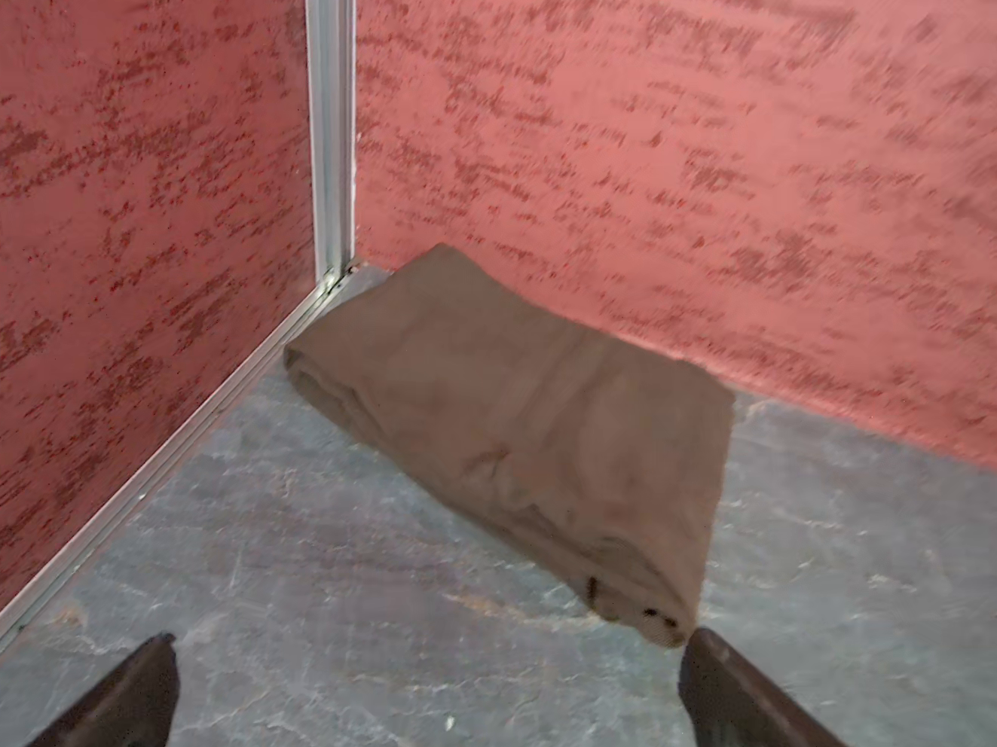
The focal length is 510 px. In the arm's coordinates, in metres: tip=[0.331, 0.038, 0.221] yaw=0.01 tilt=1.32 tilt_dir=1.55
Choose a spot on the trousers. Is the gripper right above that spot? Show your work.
Trousers: pixel (519, 425)
Going straight down, the gripper lands: below the image
Offset right in the image ≈ 0.097 m
Offset up in the image ≈ 0.240 m
Image right, in the arm's axes = (cos(yaw), sin(yaw)) = (cos(0.01), sin(0.01)) = (1.000, 0.010)
Image up, in the arm's axes = (-sin(yaw), cos(yaw)) = (-0.010, 1.000)
Move = offset right × image right + offset up × image up = 0.097 × (1.000, 0.010) + 0.240 × (-0.010, 1.000) = (0.095, 0.241) m
Goal = tip + move = (0.331, 0.038) + (0.095, 0.241) = (0.426, 0.279) m
Length of the move = √(0.095² + 0.241²) = 0.259 m
Lined up (within 0.02 m)? 0.259 ≥ 0.02, so no
